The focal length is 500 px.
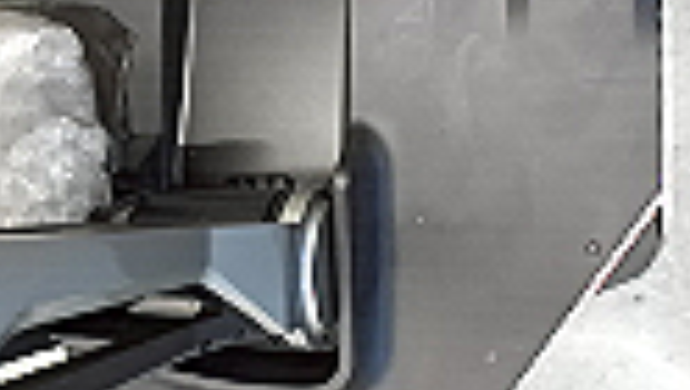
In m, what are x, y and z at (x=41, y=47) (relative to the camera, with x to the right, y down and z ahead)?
(-0.200, -0.097, 0.323)

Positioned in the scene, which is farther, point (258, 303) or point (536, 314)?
point (536, 314)

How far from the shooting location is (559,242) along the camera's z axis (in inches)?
14.58

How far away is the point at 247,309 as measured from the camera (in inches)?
11.81

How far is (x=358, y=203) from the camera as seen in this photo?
1.265 ft

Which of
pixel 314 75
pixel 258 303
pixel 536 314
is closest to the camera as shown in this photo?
pixel 258 303

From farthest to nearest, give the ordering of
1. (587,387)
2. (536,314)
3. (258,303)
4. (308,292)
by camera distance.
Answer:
1. (587,387)
2. (536,314)
3. (308,292)
4. (258,303)

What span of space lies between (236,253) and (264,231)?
27 millimetres

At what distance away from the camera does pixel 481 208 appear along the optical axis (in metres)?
0.384

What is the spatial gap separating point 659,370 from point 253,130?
572 millimetres

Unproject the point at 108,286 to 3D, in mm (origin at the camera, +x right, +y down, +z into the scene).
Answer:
(-92, 36, 190)

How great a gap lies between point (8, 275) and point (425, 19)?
0.345 metres

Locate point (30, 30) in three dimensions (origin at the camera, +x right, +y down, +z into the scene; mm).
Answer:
(-206, -108, 321)

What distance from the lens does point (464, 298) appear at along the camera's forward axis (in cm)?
38.1

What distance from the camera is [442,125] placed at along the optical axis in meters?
0.396

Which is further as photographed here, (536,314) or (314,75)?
(314,75)

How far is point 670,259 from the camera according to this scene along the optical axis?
62.1 centimetres

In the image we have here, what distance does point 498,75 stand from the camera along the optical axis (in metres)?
0.389

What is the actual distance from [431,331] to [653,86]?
232mm

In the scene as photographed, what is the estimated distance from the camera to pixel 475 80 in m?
0.393

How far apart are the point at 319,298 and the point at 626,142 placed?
0.240 metres

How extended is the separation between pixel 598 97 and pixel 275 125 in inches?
10.51

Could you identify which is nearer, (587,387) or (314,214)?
(314,214)
